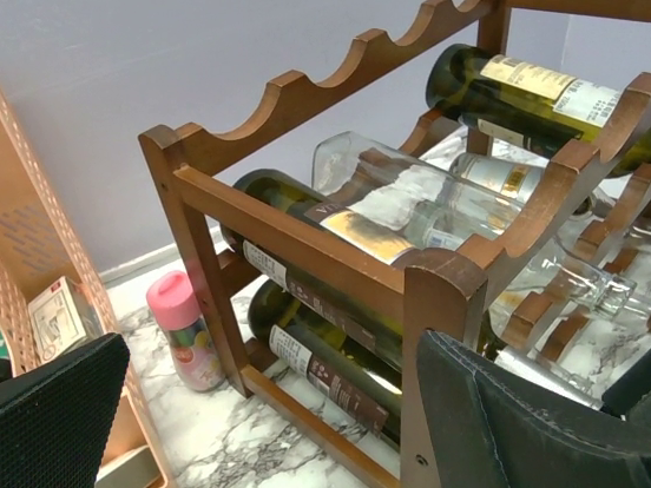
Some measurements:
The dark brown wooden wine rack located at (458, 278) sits 8 centimetres from the gripper's fingertips.
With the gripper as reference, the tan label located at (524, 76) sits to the right.
